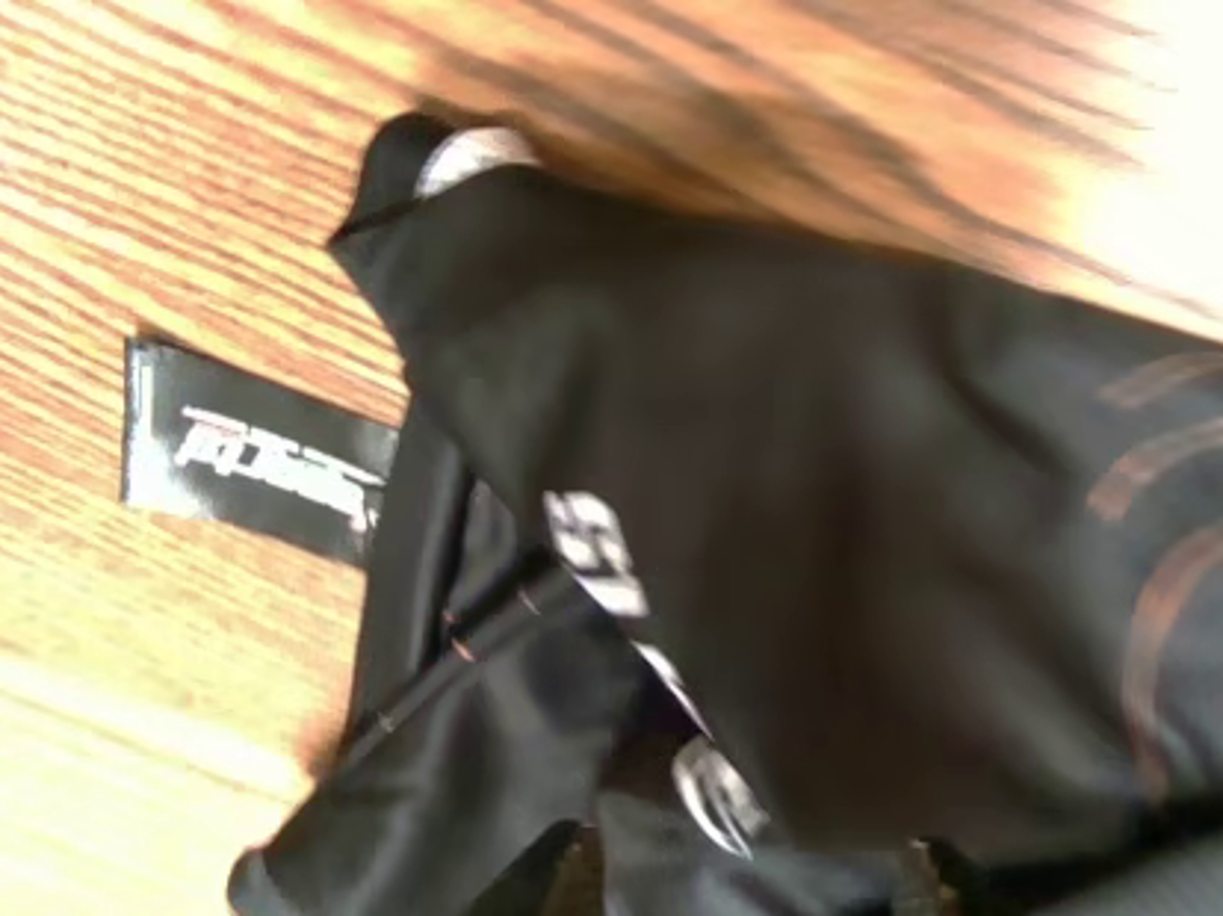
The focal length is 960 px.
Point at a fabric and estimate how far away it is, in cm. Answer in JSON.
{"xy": [1053, 574], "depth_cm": 13.4}
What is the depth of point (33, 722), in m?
0.202
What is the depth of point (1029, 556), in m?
0.134
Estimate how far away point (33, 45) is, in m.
0.132
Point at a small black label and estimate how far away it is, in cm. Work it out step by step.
Pixel: (252, 456)
Endpoints: (127, 418), (381, 484)
Size in the image = sqrt((381 - 127)^2 + (484 - 418)^2) = 262 px
Actual size: about 4.5 cm
Distance = focal length * actual size / size in the image = 960 * 4.5 / 262 = 16.5 cm
